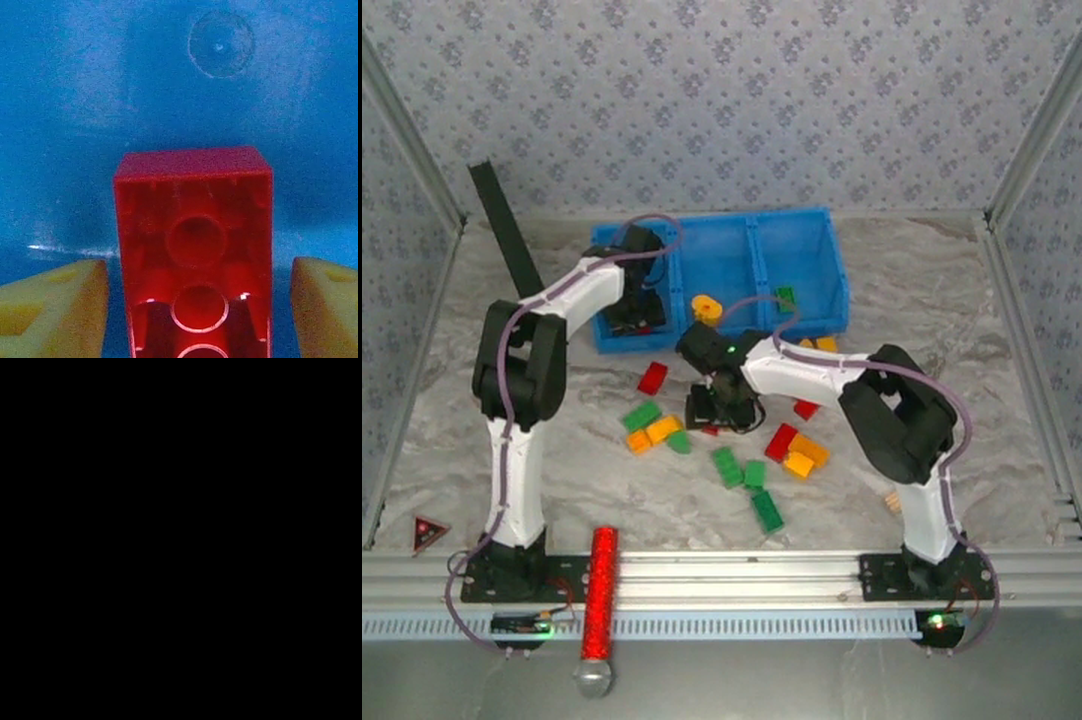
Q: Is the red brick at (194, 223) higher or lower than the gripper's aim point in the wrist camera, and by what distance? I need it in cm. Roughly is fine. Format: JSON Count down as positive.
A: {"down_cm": -2}
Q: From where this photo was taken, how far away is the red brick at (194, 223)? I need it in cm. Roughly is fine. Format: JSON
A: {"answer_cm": 8}
